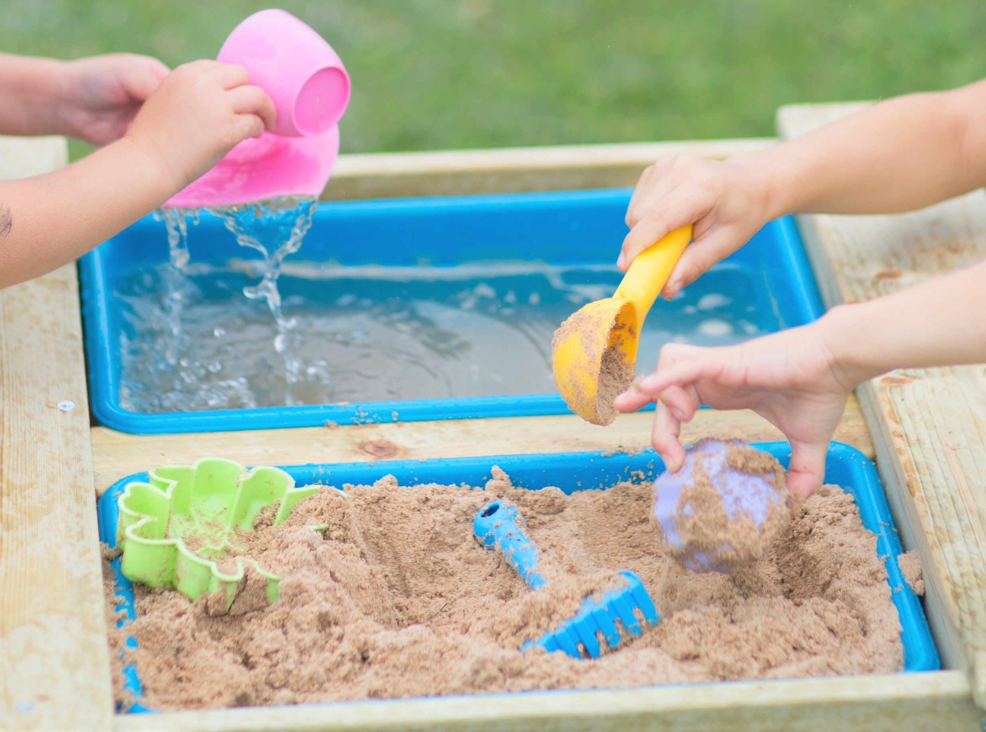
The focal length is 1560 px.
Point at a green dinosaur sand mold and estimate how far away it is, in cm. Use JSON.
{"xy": [199, 523], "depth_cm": 86.0}
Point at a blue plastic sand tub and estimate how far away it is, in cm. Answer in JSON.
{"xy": [589, 477], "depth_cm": 91.9}
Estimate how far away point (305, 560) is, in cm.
83.0
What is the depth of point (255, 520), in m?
0.867
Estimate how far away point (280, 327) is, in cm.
108.6
